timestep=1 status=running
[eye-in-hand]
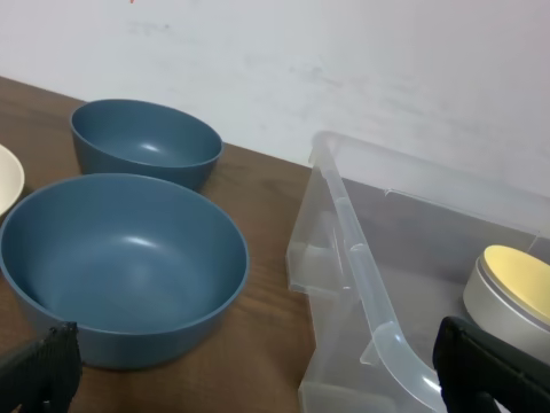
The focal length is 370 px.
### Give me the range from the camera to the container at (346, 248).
21.2 centimetres.

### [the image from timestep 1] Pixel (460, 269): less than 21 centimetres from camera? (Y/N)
N.

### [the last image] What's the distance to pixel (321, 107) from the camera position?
58.1 centimetres.

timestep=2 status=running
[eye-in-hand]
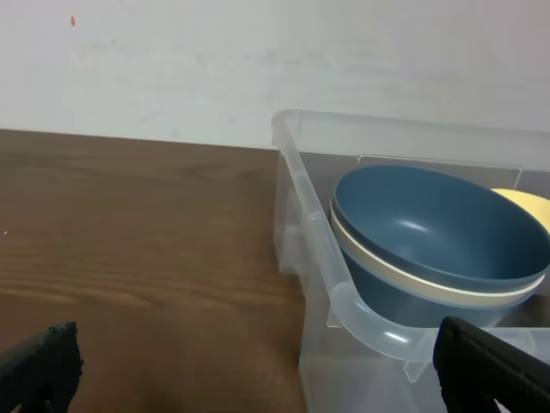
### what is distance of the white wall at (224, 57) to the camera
54.1 centimetres.

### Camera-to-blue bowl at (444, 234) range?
36.1 centimetres.

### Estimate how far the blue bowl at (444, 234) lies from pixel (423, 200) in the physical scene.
3.7 centimetres.

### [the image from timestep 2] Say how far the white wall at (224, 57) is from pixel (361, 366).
47.4 centimetres.

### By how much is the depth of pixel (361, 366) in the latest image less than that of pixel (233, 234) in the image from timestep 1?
10.8 centimetres.

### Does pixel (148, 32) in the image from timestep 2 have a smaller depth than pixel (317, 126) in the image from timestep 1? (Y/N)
Y.

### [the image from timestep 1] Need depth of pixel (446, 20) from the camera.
52.1 centimetres.

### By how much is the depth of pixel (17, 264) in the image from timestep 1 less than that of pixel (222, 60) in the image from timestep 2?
30.6 centimetres.

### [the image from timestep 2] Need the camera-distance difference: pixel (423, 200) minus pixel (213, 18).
-14.3 centimetres.

